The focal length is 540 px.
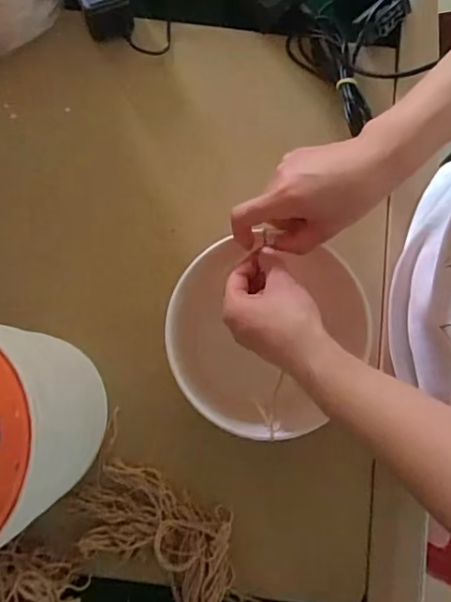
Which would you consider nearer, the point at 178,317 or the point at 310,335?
the point at 310,335

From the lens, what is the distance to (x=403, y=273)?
515 mm

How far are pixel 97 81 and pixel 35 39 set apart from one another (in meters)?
0.082

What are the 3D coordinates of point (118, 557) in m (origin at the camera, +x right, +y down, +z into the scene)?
(-0.098, 0.228, 0.526)

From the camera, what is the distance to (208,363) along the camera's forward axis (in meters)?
0.437

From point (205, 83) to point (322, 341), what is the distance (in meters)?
0.385

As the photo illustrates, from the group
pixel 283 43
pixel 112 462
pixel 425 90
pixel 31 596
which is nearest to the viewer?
pixel 425 90

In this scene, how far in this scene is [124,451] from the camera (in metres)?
0.546

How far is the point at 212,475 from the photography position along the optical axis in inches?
22.62

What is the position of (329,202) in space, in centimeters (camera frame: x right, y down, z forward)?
(7.7, -7.6, 39.3)

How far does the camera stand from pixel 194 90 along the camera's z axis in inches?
24.35

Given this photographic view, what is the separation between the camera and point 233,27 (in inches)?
23.94

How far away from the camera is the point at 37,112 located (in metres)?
0.596

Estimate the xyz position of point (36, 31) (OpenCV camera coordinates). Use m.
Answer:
(-0.215, -0.308, 0.579)

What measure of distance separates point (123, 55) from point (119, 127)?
8.7cm

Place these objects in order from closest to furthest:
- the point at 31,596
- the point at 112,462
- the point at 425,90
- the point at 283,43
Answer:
1. the point at 425,90
2. the point at 31,596
3. the point at 112,462
4. the point at 283,43

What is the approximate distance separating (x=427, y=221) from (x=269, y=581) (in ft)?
1.211

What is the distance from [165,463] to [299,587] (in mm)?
170

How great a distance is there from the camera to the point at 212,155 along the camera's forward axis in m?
0.629

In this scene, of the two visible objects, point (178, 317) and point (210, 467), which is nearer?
point (178, 317)

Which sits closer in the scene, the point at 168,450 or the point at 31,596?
the point at 31,596

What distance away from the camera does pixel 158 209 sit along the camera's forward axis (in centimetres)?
62.1

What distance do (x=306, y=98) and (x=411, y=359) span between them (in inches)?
12.71
